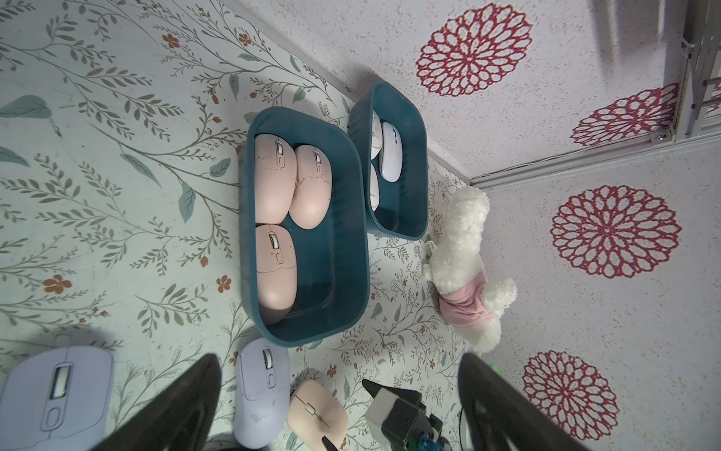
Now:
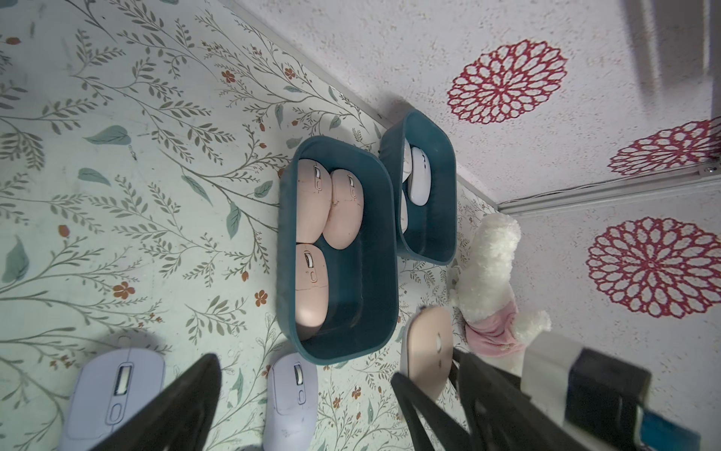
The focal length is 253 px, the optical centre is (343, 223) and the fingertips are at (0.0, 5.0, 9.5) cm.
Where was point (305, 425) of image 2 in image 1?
[276, 408]
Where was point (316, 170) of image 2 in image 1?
[278, 146]
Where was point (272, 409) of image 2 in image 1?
[241, 396]
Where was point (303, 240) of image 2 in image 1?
[267, 221]
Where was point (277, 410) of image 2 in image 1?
[245, 396]
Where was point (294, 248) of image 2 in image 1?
[254, 229]
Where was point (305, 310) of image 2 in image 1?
[272, 293]
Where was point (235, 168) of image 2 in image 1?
[185, 145]
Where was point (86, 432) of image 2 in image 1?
[15, 442]
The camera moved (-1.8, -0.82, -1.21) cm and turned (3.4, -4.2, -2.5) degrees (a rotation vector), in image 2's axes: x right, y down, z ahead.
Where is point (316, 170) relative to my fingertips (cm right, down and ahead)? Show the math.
Same point in image 1: (278, 146)
Lens distortion: small
Without the rotation = (278, 146) rotated by (-3.4, 4.2, 2.5) degrees = (301, 161)
Disparity in x = 301 − 316 = -15 px
Pixels from centre = 301 − 343 = -42 px
Depth = (focal length × move right − pixels from centre × move ahead) ÷ disparity = (253 × (-1.8) − (-42) × (-1.21)) ÷ (-15) = (-455.4 − 50.82) ÷ (-15) = -506.22 ÷ (-15) = 33.7 cm
Right of the camera ≈ -3.5 cm
Down from the camera ≈ -6.6 cm
Offset = (right, down, depth) − fingertips = (-3.5, -6.6, 33.7) − (0.0, 5.0, 9.5) = (-3.5, -11.6, 24.2) cm
Would closing now pinch that exact spot? no
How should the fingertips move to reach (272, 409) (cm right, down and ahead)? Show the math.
Same point in image 1: (241, 396)
Lens distortion: small
Without the rotation = (241, 396) rotated by (-3.4, 4.2, 2.5) degrees = (250, 409)
Disparity in x = 250 − 272 = -22 px
Pixels from centre = 250 − 343 = -93 px
Depth = (focal length × move right − pixels from centre × move ahead) ÷ disparity = (253 × (-1.8) − (-93) × (-1.21)) ÷ (-22) = (-455.4 − 112.53) ÷ (-22) = -567.93 ÷ (-22) = 25.8 cm
Right of the camera ≈ -7.2 cm
Down from the camera ≈ 17.9 cm
Offset = (right, down, depth) − fingertips = (-7.2, 17.9, 25.8) − (0.0, 5.0, 9.5) = (-7.2, 12.9, 16.3) cm
Would closing now pinch that exact spot? no
